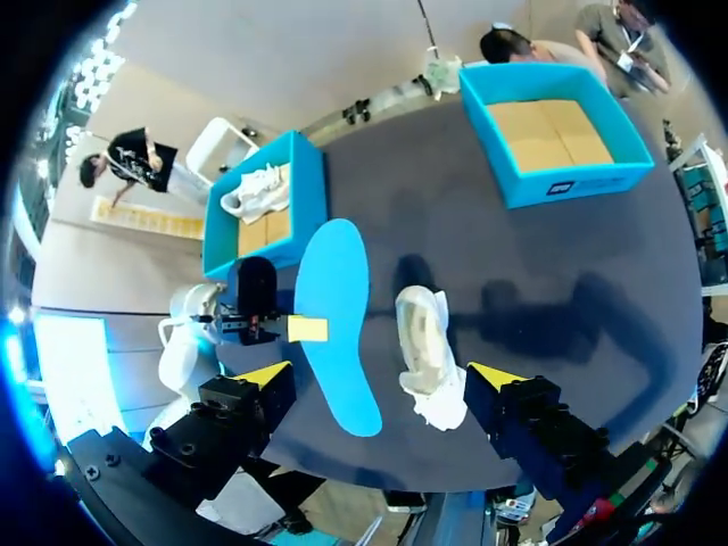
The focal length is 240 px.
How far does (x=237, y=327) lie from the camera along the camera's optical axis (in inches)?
9.02

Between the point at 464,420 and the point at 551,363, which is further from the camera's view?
the point at 464,420

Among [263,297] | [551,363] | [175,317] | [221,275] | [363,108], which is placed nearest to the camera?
[263,297]

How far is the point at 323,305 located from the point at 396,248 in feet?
0.974

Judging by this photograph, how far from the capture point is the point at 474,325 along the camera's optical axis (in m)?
0.435

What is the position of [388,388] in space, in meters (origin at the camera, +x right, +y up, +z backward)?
(0.018, -0.237, -0.485)

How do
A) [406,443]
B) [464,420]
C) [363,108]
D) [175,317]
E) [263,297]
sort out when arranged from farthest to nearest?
[363,108]
[406,443]
[464,420]
[175,317]
[263,297]

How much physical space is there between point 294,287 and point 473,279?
43.3 centimetres

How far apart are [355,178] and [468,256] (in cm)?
33.1

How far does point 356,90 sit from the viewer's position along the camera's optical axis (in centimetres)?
129.3

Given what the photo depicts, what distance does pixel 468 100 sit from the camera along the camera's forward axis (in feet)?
1.279

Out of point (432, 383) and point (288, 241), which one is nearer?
point (432, 383)

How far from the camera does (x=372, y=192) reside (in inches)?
21.15

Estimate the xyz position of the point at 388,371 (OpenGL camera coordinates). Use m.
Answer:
(0.017, -0.197, -0.488)

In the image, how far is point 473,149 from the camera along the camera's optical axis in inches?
18.11

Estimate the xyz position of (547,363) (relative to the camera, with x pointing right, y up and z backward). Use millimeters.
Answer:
(334, -167, -373)

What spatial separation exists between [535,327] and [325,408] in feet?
1.705

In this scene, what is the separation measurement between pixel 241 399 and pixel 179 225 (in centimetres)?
230.6

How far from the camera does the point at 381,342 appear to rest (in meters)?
0.499

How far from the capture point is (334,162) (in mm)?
585

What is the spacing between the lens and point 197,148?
1.057 m

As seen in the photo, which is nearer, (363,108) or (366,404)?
(366,404)

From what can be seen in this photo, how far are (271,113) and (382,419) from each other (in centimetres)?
188.8
